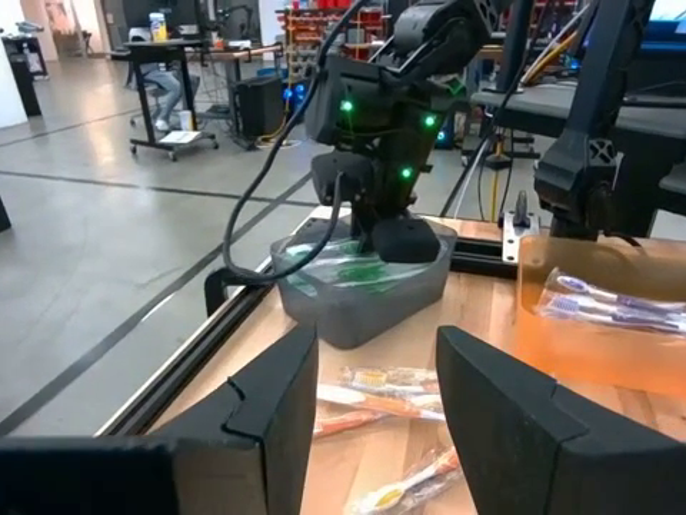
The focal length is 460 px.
Measured from the camera, pixel column 33, row 261 is 253.0 centimetres away.
From the viewpoint of this photo, pixel column 150, row 428 is 39.9 centimetres away.
The real-world distance between pixel column 555, row 255 and pixel column 603, row 87 is approximately 19.7 centimetres.
The estimated distance from pixel column 533, row 346 to pixel column 563, row 365 is 3.3 centimetres.
Pixel column 563, row 365 is at a depth of 44.1 centimetres.
Relative to the camera, pixel column 39, row 291 sits at a depth of 225.8 centimetres.
Taking pixel column 533, row 346 as the reference, pixel column 555, row 255 is farther away by 12.5 centimetres.
